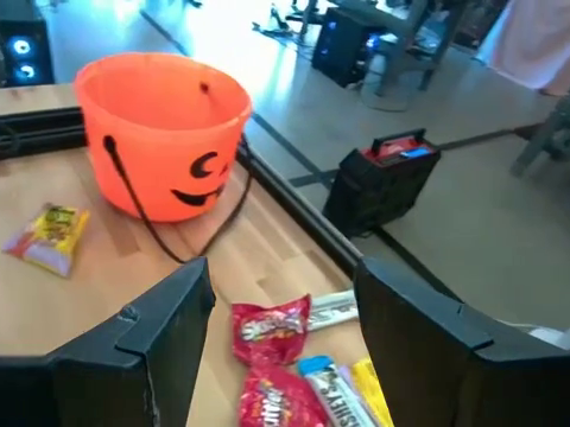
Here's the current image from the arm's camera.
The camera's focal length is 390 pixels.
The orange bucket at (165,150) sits 33.8 cm from the camera.
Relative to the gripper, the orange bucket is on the left.
